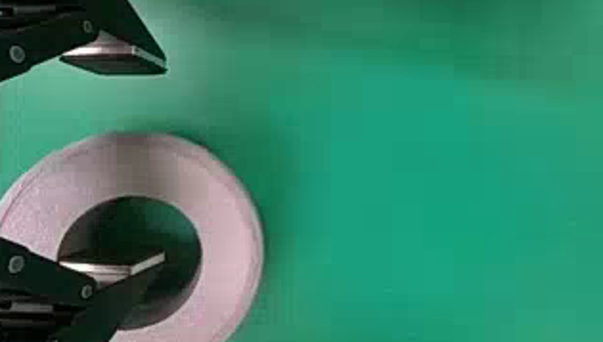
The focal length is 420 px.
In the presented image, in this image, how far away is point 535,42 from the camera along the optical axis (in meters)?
0.264

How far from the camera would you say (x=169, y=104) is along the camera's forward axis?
0.217 metres

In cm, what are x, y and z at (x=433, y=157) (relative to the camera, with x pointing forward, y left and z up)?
(24.8, -8.2, 0.8)

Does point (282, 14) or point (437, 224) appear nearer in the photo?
point (282, 14)

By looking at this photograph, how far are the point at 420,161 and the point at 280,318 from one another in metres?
0.121

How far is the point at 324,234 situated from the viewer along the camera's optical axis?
0.767 ft

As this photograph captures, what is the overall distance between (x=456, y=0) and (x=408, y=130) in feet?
0.298

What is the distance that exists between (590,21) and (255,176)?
0.262m

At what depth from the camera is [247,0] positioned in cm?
22.4

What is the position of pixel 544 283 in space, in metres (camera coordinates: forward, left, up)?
(0.266, -0.165, -0.077)

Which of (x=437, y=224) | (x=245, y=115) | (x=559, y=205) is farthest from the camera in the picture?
(x=559, y=205)

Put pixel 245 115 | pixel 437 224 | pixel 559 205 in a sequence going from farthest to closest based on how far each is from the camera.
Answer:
1. pixel 559 205
2. pixel 437 224
3. pixel 245 115

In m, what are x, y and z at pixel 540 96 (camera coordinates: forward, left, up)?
(0.265, -0.163, 0.051)

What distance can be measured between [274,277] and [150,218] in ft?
0.235

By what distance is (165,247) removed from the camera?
0.219 m

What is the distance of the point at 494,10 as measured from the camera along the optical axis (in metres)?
0.257

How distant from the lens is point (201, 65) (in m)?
0.219

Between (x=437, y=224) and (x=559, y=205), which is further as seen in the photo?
(x=559, y=205)

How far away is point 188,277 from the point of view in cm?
22.1

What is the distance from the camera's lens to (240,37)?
0.733 ft

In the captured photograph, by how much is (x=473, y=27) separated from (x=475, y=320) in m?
0.188

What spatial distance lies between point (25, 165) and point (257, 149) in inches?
4.23
